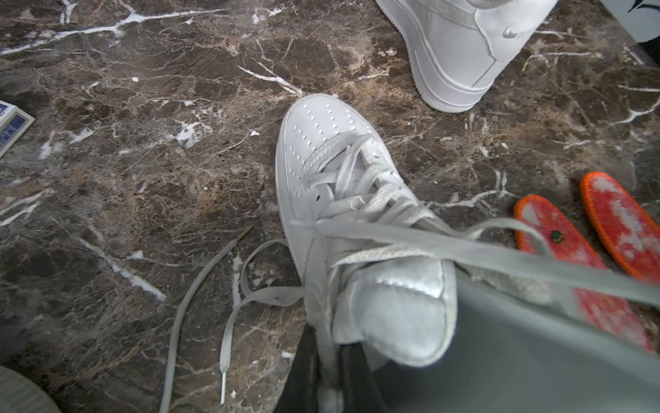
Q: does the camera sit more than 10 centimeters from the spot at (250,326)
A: Yes
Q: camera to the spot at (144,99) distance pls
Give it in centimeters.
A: 23.4 centimeters
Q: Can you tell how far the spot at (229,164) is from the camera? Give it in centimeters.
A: 22.3 centimeters
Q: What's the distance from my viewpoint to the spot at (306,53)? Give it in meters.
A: 0.282 meters
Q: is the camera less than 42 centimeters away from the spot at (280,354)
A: Yes
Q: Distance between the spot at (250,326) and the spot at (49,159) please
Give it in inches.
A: 8.8 inches
